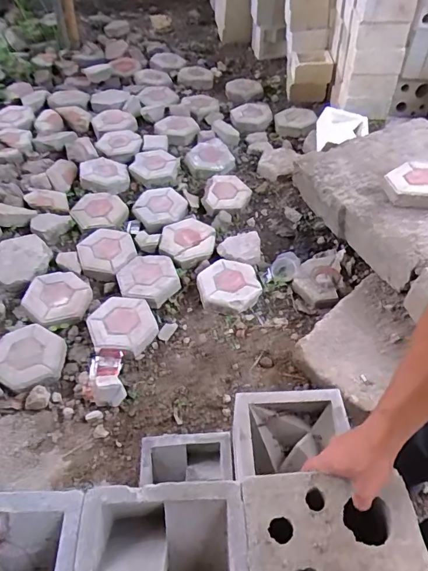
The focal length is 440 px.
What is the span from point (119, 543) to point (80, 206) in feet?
4.382

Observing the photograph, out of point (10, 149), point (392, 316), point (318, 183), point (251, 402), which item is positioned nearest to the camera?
point (251, 402)

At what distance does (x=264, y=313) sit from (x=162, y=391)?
422 millimetres

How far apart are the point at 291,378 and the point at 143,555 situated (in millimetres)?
806

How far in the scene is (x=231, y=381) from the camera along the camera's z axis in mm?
1271

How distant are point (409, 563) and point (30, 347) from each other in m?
1.095

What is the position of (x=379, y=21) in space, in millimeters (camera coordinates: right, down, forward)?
(680, -1081, 1785)

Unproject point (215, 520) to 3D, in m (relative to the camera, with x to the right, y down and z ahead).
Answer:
(0.002, 0.291, 0.539)

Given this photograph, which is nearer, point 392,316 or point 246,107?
point 392,316

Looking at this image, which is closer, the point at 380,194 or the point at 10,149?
the point at 380,194

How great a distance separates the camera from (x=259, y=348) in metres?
1.331

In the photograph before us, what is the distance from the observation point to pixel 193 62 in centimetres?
253.3

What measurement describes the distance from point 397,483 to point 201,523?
0.243 meters

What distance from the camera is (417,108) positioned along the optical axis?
86.66 inches

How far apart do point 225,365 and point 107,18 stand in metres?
2.073

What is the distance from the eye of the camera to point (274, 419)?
81.9 centimetres

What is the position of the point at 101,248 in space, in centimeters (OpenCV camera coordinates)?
(-39.6, -13.0, 153.0)

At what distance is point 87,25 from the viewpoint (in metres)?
2.327

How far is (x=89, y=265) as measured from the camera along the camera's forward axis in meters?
1.490

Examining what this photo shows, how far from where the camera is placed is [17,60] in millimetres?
2026

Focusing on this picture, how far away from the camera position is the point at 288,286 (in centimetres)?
150.3

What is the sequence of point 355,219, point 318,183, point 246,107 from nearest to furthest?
point 355,219 → point 318,183 → point 246,107

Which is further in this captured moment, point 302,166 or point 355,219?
point 302,166
